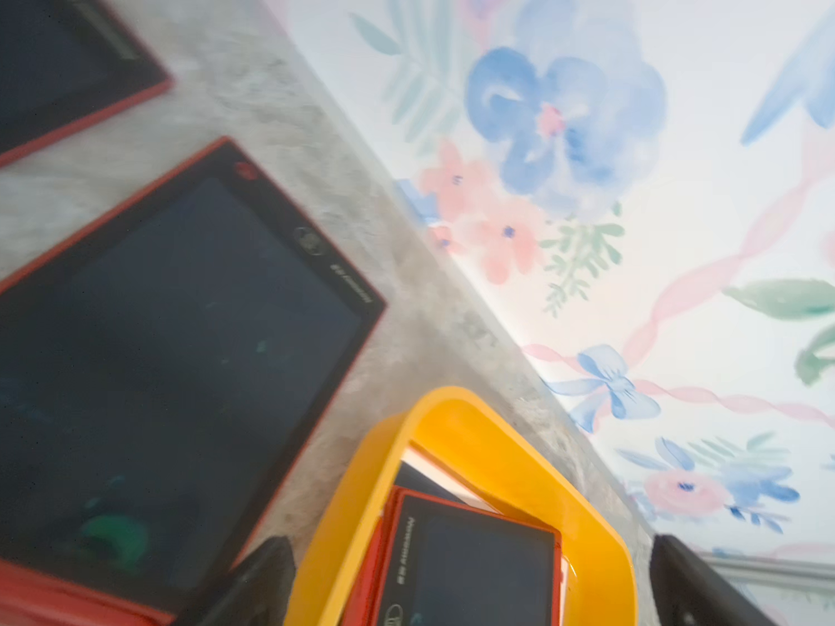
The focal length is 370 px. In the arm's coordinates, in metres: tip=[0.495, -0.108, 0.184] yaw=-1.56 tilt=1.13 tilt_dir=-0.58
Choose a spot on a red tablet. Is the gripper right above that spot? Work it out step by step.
Red tablet: at (149, 364)
Where the gripper would land: (233, 526)
Error right in the image: about -0.052 m
Error up in the image: about 0.069 m
Image right, in the arm's axes = (cos(yaw), sin(yaw)) = (cos(-1.56), sin(-1.56)) = (0.011, -1.000)
Image up, in the arm's axes = (-sin(yaw), cos(yaw)) = (1.000, 0.011)
Move = error right * image right + error up * image up = -0.052 * (0.011, -1.000) + 0.069 * (1.000, 0.011) = (0.068, 0.053) m
Target = tip + move = (0.495, -0.108) + (0.068, 0.053) = (0.563, -0.055) m
Length of the move = sqrt(0.068^2 + 0.053^2) = 0.086 m
Lined up (within 0.02 m)? 0.086 >= 0.02, so no
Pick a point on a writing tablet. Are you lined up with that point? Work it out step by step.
Writing tablet: at (49, 65)
Where the gripper would land: (233, 526)
Error right in the image: about -0.120 m
Error up in the image: about 0.187 m
Image right, in the arm's axes = (cos(yaw), sin(yaw)) = (cos(-1.56), sin(-1.56)) = (0.011, -1.000)
Image up, in the arm's axes = (-sin(yaw), cos(yaw)) = (1.000, 0.011)
Move = error right * image right + error up * image up = -0.120 * (0.011, -1.000) + 0.187 * (1.000, 0.011) = (0.186, 0.122) m
Target = tip + move = (0.495, -0.108) + (0.186, 0.122) = (0.681, 0.014) m
Length of the move = sqrt(0.186^2 + 0.122^2) = 0.222 m
Lined up (within 0.02 m)? 0.222 >= 0.02, so no
